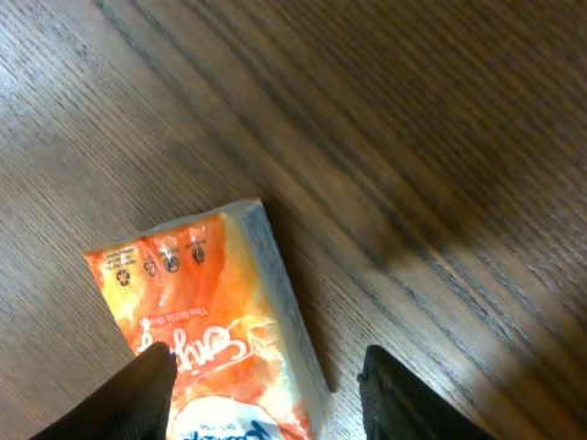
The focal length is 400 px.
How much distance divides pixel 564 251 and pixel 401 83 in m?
0.058

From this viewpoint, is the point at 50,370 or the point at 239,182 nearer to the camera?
the point at 239,182

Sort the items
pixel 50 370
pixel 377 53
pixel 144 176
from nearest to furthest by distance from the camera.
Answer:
pixel 377 53, pixel 144 176, pixel 50 370

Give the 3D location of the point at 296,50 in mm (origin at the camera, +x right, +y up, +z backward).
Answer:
(1, 45, -106)

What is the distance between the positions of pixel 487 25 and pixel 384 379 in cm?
8.2

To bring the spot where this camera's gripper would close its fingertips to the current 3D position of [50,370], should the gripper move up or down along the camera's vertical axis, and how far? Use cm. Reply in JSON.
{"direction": "down", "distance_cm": 3.3}

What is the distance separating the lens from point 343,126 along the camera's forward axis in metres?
0.108

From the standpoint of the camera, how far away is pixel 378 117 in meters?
0.105

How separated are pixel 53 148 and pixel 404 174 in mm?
120

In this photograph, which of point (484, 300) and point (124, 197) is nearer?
point (484, 300)

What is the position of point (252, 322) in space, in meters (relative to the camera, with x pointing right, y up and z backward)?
(-0.011, -0.027, -0.103)

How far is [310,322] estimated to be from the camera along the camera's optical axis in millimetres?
127

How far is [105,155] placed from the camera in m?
0.131

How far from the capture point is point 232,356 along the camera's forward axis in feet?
0.346

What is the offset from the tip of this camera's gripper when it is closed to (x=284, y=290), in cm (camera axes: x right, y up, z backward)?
(0.4, 1.4, -2.2)

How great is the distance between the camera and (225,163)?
120 mm

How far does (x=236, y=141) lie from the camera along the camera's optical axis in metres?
0.117

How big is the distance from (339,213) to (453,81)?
4.4 centimetres

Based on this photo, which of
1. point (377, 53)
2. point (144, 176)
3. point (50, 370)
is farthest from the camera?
point (50, 370)

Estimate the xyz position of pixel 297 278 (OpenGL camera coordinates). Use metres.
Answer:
(0.001, -0.018, -0.124)

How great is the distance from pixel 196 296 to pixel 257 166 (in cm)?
4.1

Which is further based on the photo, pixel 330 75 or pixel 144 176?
pixel 144 176

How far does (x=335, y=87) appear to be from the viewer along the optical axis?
0.106 m

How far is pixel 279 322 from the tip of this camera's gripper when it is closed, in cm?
1.3

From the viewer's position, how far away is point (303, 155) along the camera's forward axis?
113mm

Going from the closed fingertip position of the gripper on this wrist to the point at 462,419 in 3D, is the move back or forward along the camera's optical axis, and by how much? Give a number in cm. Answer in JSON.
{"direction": "back", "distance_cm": 3.2}

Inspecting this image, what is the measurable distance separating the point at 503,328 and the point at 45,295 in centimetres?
16.7
